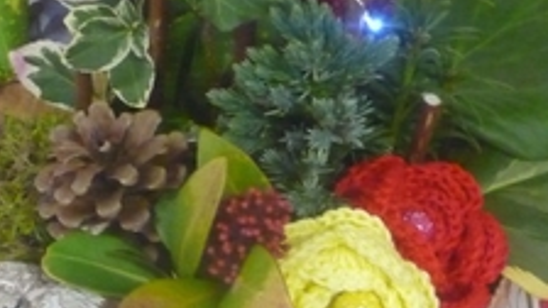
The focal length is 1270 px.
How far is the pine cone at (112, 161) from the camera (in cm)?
48.2
